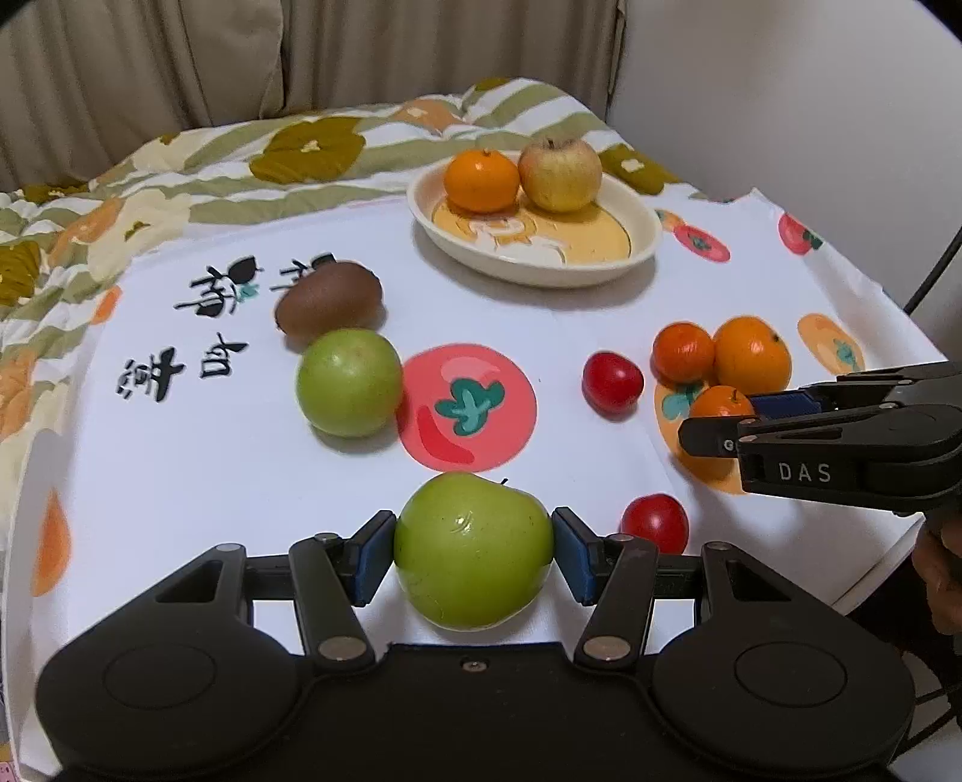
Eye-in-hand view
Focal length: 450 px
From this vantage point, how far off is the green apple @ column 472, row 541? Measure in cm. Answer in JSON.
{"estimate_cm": 12.2}

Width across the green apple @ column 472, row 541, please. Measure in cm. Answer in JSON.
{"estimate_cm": 4.8}

